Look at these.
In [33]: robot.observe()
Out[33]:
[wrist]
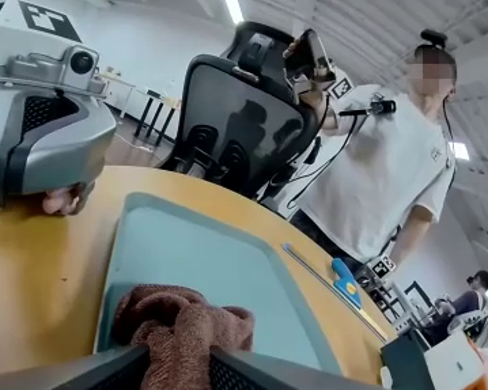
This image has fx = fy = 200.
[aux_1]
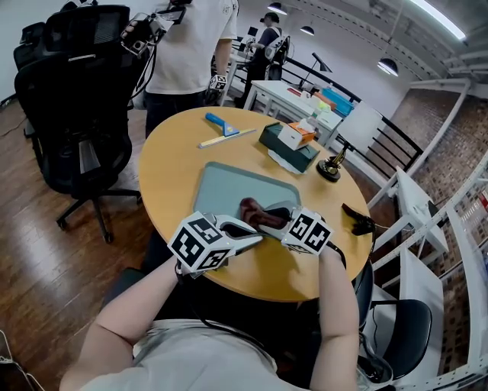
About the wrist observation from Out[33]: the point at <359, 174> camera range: 77.2 cm.
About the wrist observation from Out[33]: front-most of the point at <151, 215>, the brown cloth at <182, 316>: The brown cloth at <182, 316>.
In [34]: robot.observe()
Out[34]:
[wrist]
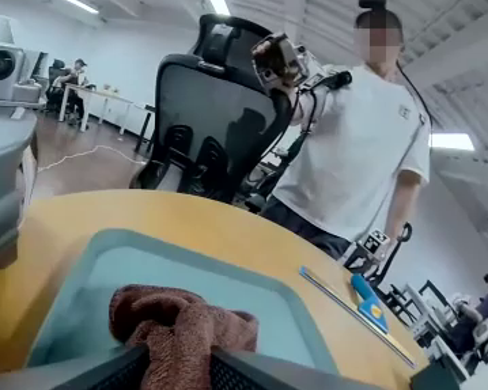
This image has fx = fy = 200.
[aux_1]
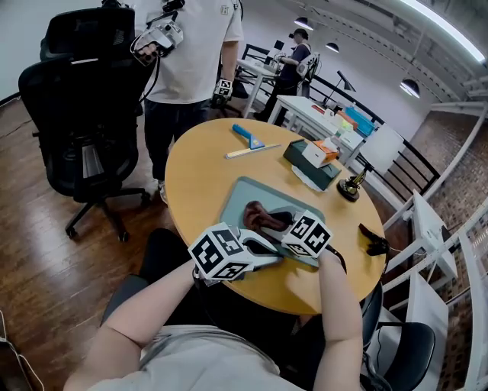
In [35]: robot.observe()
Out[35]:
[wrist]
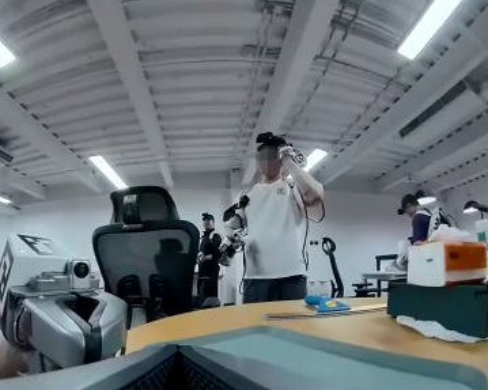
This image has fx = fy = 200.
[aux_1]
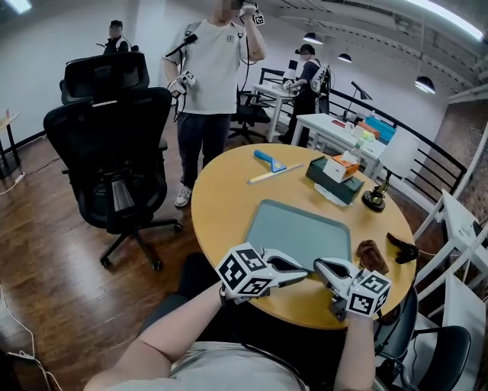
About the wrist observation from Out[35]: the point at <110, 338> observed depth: 10.7 cm.
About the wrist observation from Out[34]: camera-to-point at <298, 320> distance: 21.4 cm.
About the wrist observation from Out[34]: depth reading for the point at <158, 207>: 27.1 cm.
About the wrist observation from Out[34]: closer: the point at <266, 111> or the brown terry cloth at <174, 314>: The brown terry cloth at <174, 314>.
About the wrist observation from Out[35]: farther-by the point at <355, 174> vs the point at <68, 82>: 320.2 cm.
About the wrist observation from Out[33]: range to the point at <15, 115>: 5.8 cm.
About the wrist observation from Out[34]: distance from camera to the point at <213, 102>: 71.1 cm.
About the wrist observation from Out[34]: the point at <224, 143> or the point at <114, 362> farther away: The point at <224, 143>.
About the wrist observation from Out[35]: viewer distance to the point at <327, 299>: 51.6 cm.
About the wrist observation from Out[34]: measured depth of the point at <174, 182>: 82.6 cm.
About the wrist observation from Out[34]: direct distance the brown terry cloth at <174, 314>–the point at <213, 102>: 72.9 cm.
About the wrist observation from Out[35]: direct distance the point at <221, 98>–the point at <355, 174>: 365.4 cm.
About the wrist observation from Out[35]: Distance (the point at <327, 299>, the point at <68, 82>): 282.1 cm.
